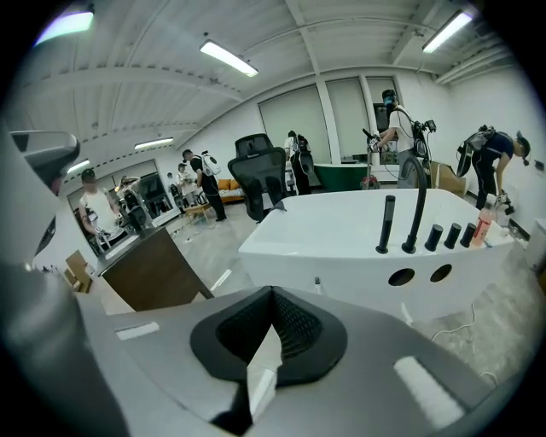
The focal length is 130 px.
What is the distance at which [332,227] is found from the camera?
2.896 feet

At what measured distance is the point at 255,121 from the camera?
294.2cm

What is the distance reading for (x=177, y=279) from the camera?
68.2cm

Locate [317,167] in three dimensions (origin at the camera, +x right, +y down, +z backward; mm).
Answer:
(874, -1044, -2392)

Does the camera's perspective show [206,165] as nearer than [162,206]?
Yes

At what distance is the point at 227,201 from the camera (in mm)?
3952

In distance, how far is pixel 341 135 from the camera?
2472 mm

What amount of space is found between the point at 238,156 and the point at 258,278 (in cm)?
96.6

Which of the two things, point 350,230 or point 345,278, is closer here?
point 345,278

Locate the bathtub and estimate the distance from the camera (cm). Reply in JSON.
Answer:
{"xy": [342, 230], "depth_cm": 84.8}

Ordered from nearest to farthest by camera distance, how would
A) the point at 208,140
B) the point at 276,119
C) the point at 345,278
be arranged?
the point at 345,278, the point at 276,119, the point at 208,140

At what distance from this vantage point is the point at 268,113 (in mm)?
2776

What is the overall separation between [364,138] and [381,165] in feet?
2.446

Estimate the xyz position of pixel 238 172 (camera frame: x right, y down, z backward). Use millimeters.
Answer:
(-314, -420, -1084)

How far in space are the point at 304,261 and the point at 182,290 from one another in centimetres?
83.1

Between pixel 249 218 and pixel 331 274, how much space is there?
85.32 inches

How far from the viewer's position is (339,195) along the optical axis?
0.919 m

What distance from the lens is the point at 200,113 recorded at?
2701mm
